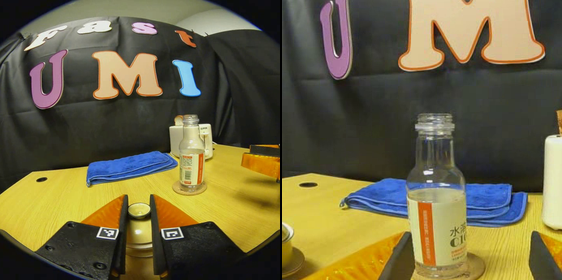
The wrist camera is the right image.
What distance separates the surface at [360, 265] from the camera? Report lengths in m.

0.11

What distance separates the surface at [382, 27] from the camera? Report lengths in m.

0.70

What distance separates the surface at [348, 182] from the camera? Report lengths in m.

0.76

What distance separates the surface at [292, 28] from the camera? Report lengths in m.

0.88

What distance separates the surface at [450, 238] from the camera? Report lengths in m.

0.24

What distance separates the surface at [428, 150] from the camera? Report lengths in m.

0.24

